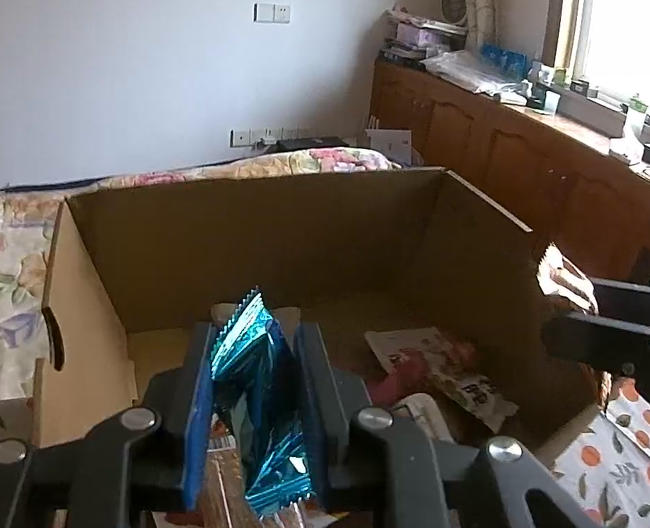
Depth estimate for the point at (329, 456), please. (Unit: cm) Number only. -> 7
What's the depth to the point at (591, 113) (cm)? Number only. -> 142
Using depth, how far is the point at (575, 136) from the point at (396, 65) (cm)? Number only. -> 99
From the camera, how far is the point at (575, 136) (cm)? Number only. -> 123
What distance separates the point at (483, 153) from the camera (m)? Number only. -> 1.58
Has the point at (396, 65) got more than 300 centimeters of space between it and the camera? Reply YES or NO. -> NO
